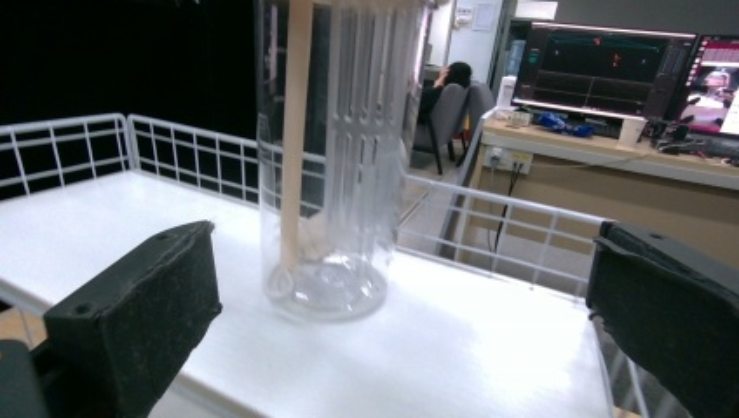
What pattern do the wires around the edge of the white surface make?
A grid of rectangles

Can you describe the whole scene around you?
In front of me is a white surface edged with white wire fencing, holding a tall transparent container with a pale strip showing in it. My two dark gripper fingers reach in from the left and right. Behind are a desk with lit monitors, grey chairs and a dark-haired person, while the upper left is almost black.

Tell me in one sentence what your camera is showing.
A clear, see-through container stands on a white surface with a wire rim, between two dark gripper fingers, with an office-like room behind it.

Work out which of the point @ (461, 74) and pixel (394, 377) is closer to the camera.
pixel (394, 377)

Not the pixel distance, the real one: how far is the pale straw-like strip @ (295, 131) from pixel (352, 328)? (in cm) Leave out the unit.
9.9

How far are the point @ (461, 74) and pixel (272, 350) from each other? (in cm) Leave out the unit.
351.5

